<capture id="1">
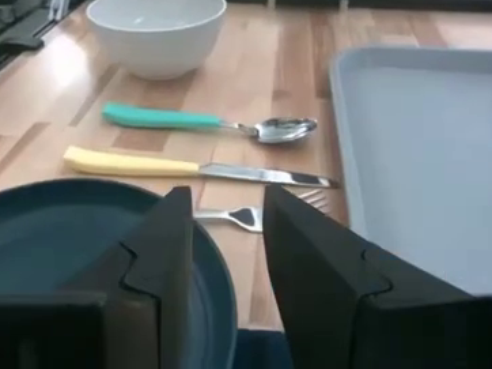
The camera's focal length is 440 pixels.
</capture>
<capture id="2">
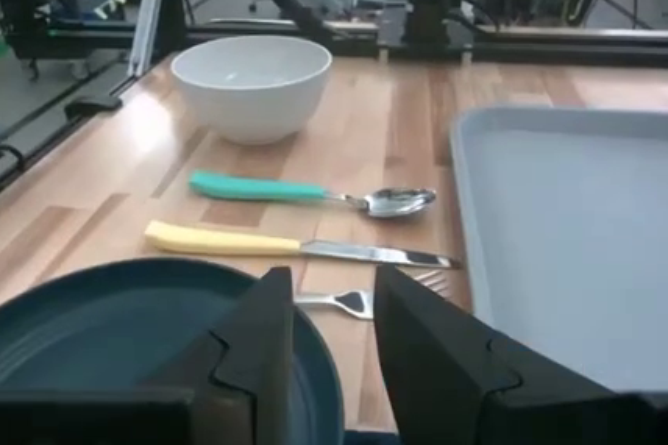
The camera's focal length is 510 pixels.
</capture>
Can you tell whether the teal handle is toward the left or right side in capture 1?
left

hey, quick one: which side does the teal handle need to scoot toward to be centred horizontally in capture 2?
right

